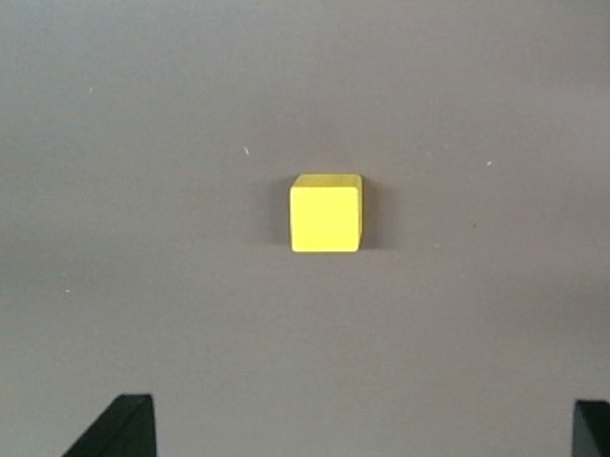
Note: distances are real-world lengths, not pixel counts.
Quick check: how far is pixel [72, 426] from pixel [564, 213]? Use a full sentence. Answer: A string stretched from pixel [72, 426] to pixel [564, 213] would measure 460 mm.
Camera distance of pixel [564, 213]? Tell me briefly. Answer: Pixel [564, 213] sits 544 mm from the camera.
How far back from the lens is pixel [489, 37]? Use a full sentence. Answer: From the viewpoint of this photo, pixel [489, 37] is 517 mm away.
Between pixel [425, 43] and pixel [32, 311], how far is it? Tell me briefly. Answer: The 3D distance between pixel [32, 311] and pixel [425, 43] comes to 397 mm.
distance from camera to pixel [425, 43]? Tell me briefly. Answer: The distance between the lens and pixel [425, 43] is 526 mm.
